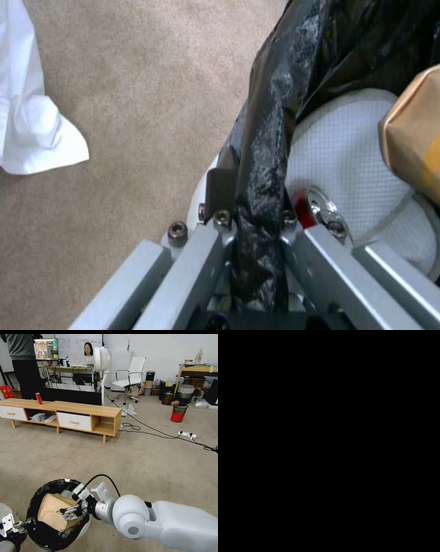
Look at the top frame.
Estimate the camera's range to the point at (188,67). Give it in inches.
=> I'd say 25.6 inches.
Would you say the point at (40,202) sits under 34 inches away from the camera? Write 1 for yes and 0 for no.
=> 1
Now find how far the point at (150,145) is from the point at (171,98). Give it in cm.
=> Around 12.3 centimeters, point to point.
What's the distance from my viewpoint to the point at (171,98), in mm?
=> 584 millimeters or so.
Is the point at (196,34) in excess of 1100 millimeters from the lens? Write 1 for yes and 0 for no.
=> 0
